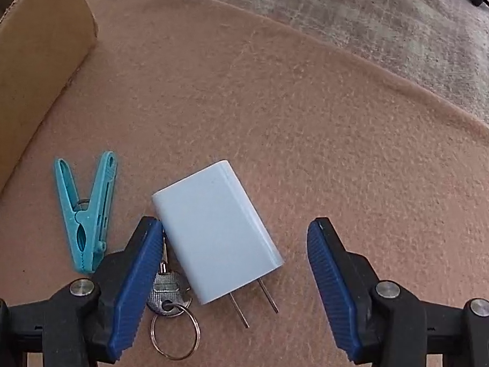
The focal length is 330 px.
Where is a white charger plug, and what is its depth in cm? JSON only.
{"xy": [216, 233], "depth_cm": 11.8}
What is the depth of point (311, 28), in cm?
18.0
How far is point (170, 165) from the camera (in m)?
0.150
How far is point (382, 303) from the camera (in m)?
0.069
